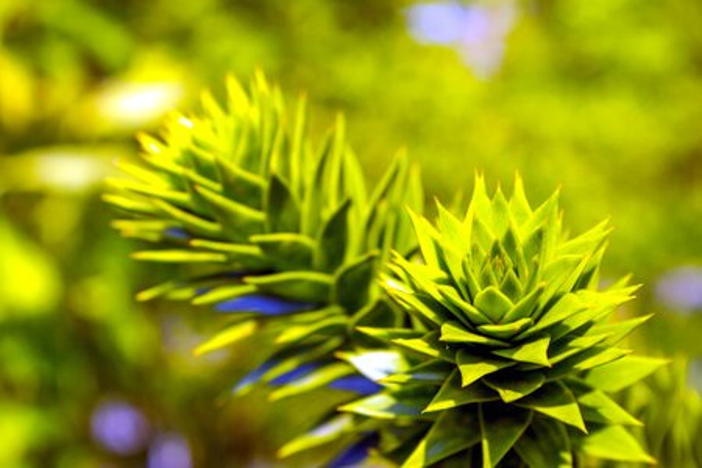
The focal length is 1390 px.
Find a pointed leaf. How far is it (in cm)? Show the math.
Pixel: (389, 404)
Edges: (339, 409), (426, 403)
Size in the image = √((426 - 339)² + (409 - 403)²) = 87 px
True size ≈ 3.0 cm
Depth = focal length · true size / size in the image = 1390 · 3.0 / 87 = 47.9 cm
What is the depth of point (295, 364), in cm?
52.7
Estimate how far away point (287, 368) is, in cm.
52.4
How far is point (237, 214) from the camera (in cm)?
52.1
